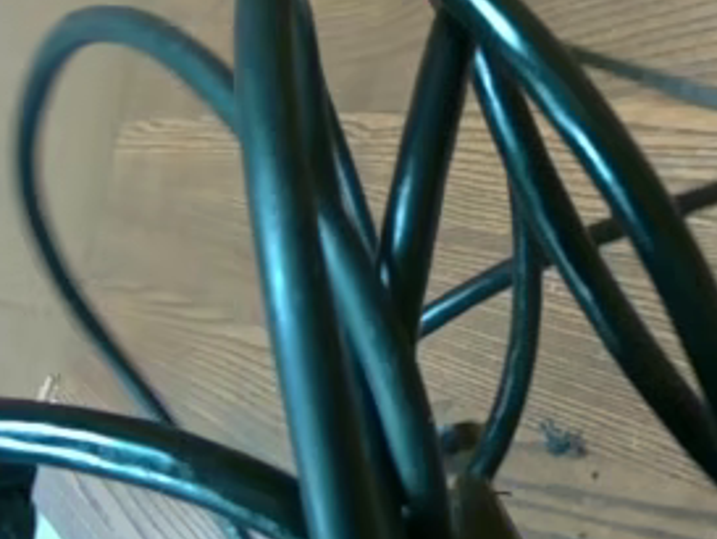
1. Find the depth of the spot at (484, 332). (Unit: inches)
17.5
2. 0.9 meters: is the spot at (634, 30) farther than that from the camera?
no
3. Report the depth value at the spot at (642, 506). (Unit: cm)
35.0
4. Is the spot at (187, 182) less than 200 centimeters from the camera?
yes
